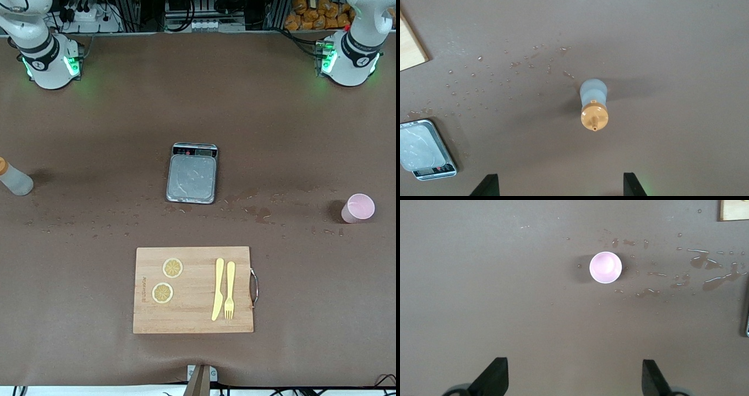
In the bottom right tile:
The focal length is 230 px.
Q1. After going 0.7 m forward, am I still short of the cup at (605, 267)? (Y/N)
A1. N

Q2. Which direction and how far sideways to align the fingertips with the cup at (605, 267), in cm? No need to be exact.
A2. 5 cm right

